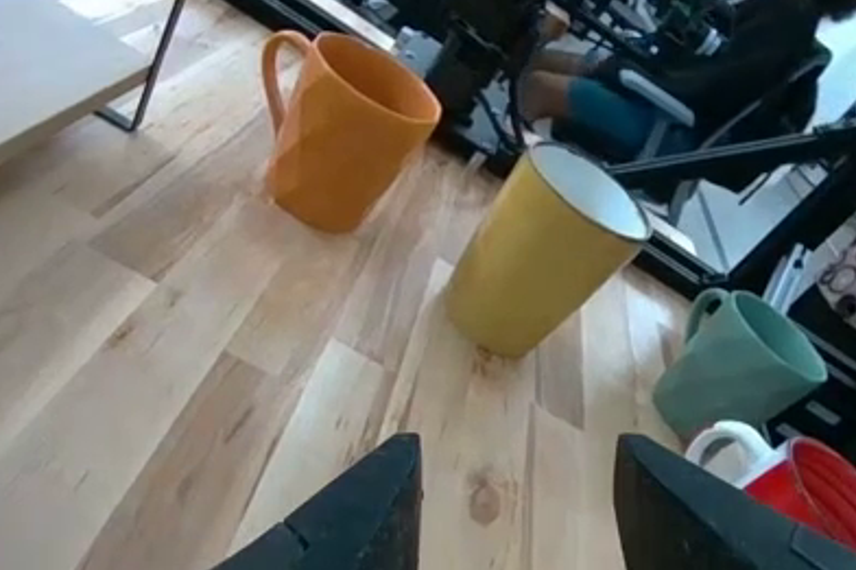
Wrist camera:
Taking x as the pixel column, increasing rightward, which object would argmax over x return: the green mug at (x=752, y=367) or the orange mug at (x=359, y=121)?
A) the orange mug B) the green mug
B)
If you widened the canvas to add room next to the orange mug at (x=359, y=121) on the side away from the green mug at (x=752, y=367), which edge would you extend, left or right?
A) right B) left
B)
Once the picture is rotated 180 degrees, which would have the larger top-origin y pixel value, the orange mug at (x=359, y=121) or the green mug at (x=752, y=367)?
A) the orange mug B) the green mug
A)
